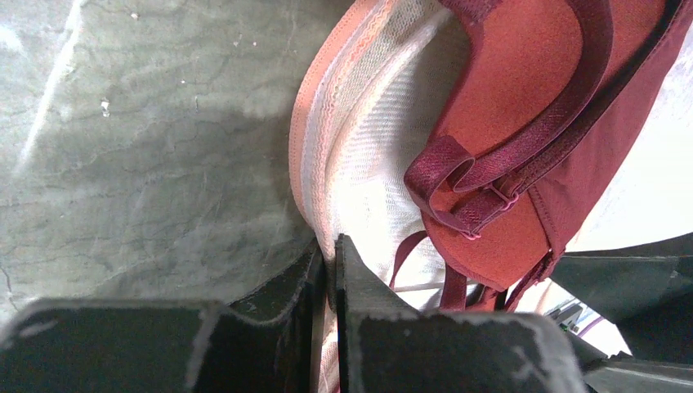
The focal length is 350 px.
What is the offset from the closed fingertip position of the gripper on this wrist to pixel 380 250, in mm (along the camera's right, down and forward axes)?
(22, 6, 16)

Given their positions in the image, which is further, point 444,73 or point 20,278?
point 444,73

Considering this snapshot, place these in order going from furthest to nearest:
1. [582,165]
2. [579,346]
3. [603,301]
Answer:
[579,346]
[603,301]
[582,165]

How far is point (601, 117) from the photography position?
150 mm

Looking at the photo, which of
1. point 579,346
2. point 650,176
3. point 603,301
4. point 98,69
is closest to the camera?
point 98,69

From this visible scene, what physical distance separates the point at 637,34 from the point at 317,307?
162mm

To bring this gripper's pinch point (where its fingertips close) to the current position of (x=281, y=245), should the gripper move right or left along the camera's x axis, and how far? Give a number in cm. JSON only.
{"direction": "left", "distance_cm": 1.9}

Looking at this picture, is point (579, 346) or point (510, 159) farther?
point (579, 346)

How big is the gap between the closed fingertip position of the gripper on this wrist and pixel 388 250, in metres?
0.03

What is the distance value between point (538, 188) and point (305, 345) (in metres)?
0.12

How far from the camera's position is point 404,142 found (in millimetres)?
141

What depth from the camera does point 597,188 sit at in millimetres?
172

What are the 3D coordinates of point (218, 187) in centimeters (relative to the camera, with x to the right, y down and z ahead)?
(-4.1, -0.4, 11.5)

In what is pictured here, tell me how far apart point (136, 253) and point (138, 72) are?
53 millimetres

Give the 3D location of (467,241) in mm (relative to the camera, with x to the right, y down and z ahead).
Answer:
(52, 18, 149)

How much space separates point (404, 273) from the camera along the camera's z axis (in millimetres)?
187

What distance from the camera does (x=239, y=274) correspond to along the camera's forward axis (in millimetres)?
133

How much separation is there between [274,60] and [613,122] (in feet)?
0.49

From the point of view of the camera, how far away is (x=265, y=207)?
0.420ft

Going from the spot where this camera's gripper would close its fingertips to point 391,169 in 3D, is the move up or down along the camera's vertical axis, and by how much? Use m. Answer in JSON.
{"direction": "up", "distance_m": 0.029}

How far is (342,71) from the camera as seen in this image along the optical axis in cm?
10.6

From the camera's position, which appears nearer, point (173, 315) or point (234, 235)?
point (173, 315)

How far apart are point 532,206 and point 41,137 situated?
17.4 cm

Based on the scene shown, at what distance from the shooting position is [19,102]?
0.256ft

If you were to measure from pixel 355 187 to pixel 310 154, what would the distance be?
32 millimetres

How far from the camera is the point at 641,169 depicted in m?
0.44

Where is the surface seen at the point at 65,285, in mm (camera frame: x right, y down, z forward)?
(-79, 24, 98)
